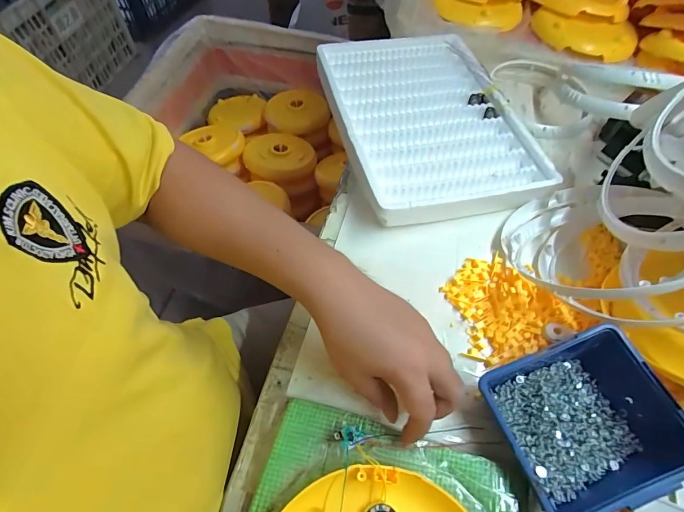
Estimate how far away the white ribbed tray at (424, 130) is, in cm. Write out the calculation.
Opposite edges: (410, 37), (475, 215)
True size ≈ 27.5 cm
Size in pixels = √((475 − 410)² + (215 − 37)²) = 189 px
Focal length ≈ 360 px
Distance = focal length × true size ÷ size in pixels = 360 × 27.5 ÷ 189 = 52.4 cm
